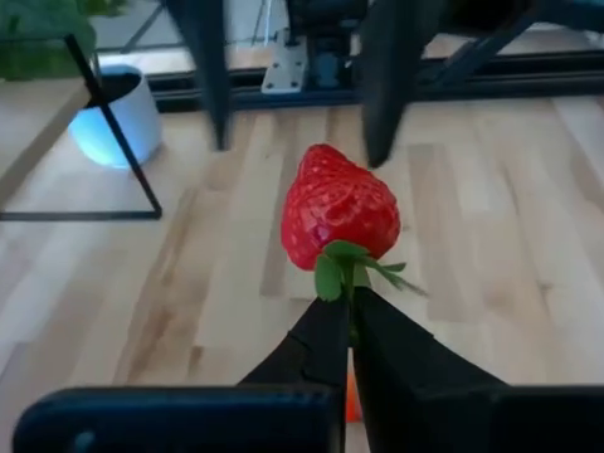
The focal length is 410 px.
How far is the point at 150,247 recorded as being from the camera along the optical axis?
379 mm

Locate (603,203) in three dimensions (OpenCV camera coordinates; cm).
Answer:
(27.0, -2.1, 35.6)

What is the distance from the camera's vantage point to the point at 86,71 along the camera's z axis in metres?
0.29

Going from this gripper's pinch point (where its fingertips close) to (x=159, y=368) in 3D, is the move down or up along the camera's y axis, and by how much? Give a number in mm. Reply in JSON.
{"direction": "down", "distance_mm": 83}

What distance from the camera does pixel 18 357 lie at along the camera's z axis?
12.41 inches

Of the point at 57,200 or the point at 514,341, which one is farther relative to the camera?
the point at 57,200

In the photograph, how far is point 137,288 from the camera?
1.141ft

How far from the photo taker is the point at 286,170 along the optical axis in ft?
1.42

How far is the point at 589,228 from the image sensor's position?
0.34m

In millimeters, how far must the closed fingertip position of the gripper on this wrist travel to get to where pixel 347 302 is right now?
17

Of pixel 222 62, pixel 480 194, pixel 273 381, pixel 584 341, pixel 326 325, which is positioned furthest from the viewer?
pixel 480 194

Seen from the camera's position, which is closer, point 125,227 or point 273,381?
point 273,381

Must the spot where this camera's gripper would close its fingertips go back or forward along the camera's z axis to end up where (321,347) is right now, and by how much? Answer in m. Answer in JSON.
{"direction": "back", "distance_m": 0.039}

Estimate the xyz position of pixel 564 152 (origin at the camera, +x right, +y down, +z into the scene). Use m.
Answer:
(0.267, -0.075, 0.407)

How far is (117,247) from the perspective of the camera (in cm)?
38.4

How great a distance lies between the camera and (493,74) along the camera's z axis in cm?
48.6

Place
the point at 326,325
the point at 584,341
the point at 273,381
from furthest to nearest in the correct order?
the point at 584,341 → the point at 326,325 → the point at 273,381

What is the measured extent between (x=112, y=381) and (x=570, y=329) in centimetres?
33.0

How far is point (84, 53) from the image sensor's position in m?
0.32

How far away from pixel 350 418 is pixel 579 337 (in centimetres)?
17.0

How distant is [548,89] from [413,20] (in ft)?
1.47

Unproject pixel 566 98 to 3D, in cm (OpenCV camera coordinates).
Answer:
(31.0, -14.9, 46.7)

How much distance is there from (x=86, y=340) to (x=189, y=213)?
0.474 ft

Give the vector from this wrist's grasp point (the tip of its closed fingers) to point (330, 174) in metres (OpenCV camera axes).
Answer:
(-0.004, -0.035, 0.011)

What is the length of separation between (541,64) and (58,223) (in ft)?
1.90

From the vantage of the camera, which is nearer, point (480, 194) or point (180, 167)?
point (480, 194)

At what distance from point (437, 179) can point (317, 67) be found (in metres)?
0.20
